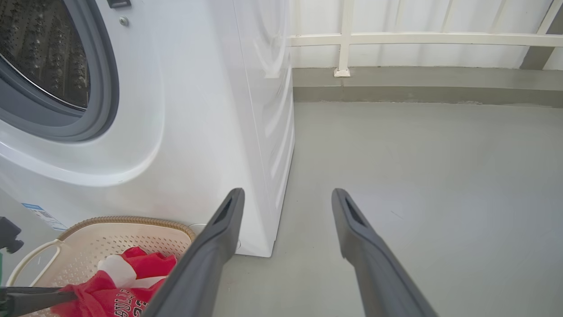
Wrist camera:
Q1. How far from the camera would you say the white railing at (397, 39) is? (Unit: cm) Number only.
A1. 84.0

Q2. Can you tell if the basket at (127, 220) is closer to the camera than the spot at (210, 55)?
A2. no

Q3. Measure the basket at (127, 220) to the spot at (210, 55), straight line. (Unit: cm) Number only.
A3. 36.2

Q4. What's the distance from my viewpoint to the open drum at (38, 51)? (Unit: cm) Number only.
A4. 40.0

